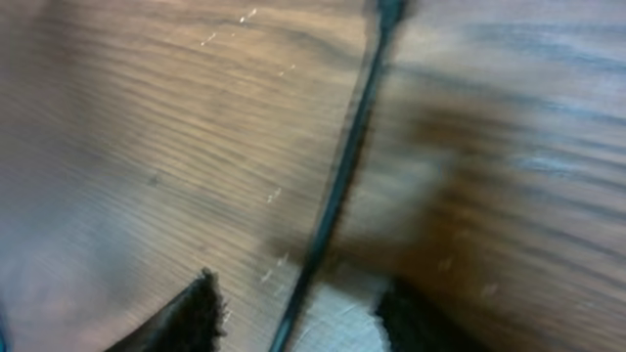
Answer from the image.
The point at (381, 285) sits 0.101 m from the camera.
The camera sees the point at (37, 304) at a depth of 0.188 m.
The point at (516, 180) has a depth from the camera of 0.084 m.
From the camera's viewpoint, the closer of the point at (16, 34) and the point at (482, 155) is the point at (482, 155).
